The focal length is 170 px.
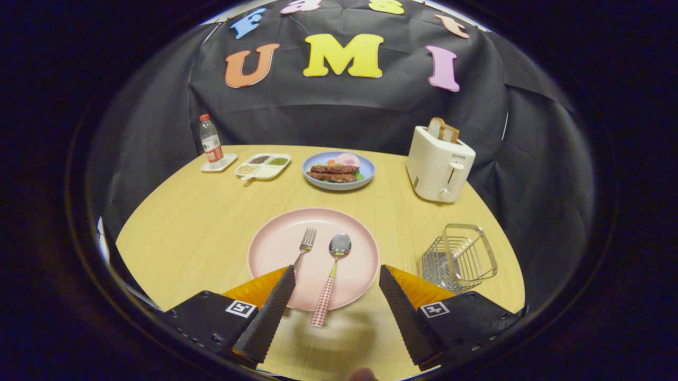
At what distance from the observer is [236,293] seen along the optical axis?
7.4cm

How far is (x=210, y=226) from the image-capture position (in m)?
0.271

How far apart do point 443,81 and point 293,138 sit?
78.6 cm

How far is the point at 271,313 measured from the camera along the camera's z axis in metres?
0.069

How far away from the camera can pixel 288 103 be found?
2.064 ft

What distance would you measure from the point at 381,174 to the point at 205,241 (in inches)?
19.80

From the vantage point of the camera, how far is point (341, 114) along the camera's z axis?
659mm

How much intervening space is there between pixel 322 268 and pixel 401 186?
1.095 ft

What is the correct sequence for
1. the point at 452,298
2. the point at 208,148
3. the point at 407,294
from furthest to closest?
1. the point at 208,148
2. the point at 407,294
3. the point at 452,298

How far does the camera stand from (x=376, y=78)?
55.1 cm

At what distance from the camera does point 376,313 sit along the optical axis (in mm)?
167

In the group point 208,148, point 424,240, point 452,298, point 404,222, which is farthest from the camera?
point 208,148

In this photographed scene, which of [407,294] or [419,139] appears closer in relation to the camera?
[407,294]

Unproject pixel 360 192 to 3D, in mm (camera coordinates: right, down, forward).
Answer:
(41, -4, 424)

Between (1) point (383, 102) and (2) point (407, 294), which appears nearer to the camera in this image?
(2) point (407, 294)

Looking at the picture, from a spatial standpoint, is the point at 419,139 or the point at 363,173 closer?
the point at 419,139

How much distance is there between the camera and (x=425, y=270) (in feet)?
0.677

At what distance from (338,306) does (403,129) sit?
0.760 metres

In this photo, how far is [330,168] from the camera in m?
0.434

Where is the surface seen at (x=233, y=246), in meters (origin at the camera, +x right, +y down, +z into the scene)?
(-0.196, 0.108, 0.243)

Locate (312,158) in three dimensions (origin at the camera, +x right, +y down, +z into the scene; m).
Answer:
(-0.098, -0.126, 0.511)

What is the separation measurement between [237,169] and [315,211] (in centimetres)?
33.7

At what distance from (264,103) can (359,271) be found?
830 mm
